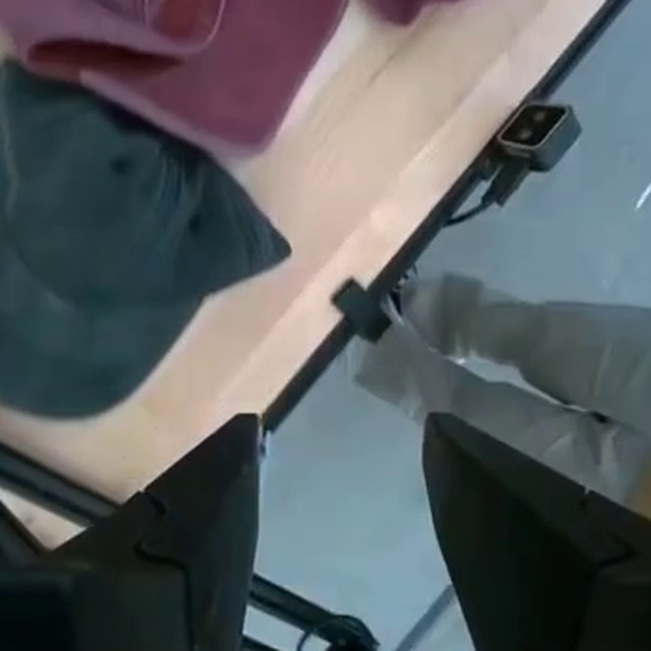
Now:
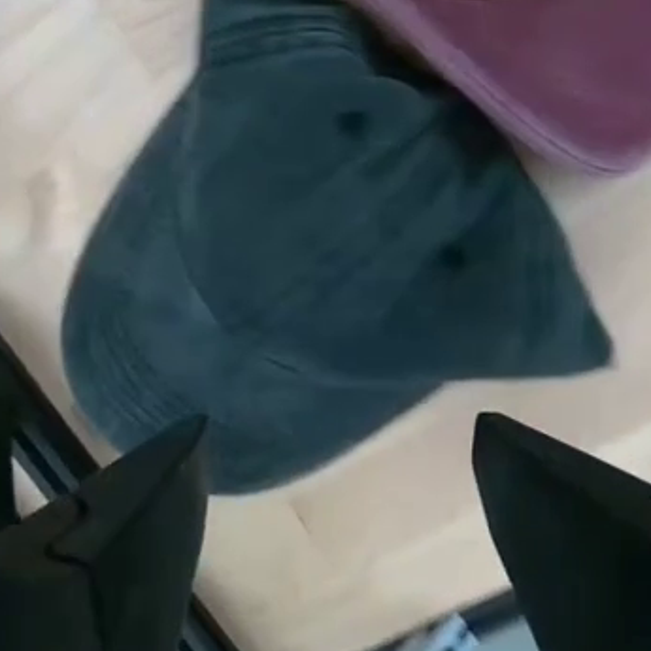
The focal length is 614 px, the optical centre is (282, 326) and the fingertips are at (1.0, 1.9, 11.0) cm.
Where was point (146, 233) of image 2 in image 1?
out of view
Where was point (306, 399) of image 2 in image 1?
[140, 334]
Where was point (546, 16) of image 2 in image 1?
[197, 76]
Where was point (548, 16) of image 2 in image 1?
[198, 76]
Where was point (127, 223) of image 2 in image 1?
out of view
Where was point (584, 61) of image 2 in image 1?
[225, 97]
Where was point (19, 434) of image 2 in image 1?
out of view
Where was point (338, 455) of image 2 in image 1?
[161, 360]
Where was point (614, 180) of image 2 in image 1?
[259, 154]
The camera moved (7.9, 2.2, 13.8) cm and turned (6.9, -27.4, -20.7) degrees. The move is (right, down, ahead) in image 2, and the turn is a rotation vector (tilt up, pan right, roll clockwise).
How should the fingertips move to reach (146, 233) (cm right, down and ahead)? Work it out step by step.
Same point in image 1: out of view, so can't triangulate
Depth by eye ≈ 23.2 cm
Right of the camera = (x - centre x) × depth / focal length = (146 - 282) × 23.2 / 614 = -5.1 cm
Down from the camera = (y - centre y) × depth / focal length = (233 - 326) × 23.2 / 614 = -3.5 cm
Offset = (right, down, depth) - fingertips = (-5.1, -3.5, 23.2) - (1.0, 1.9, 11.0) = (-6.1, -5.4, 12.2) cm
Between the fingers? no
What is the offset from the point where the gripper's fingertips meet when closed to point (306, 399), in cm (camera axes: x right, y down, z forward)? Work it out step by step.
Same point in image 1: (140, 334)
Lens distortion: small
Without the rotation = (140, 334) rotated by (-6.9, 27.4, 20.7) degrees = (426, 411)
Disparity in x = 426 - 306 = 120 px
Pixels from centre = 426 - 282 = 144 px
Depth = (focal length × move right - pixels from centre × move ahead) / disparity = (614 × 7.9 - 144 × 13.8) / 120 = (4850.6 - 1987.2) / 120 = 2863.4 / 120 = 23.9 cm
Right of the camera = (x - centre x) × depth / focal length = (306 - 282) × 23.9 / 614 = 0.9 cm
Down from the camera = (y - centre y) × depth / focal length = (399 - 326) × 23.9 / 614 = 2.8 cm
Offset = (right, down, depth) - fingertips = (0.9, 2.8, 23.9) - (1.0, 1.9, 11.0) = (-0.1, 0.9, 12.9) cm
Between the fingers? no
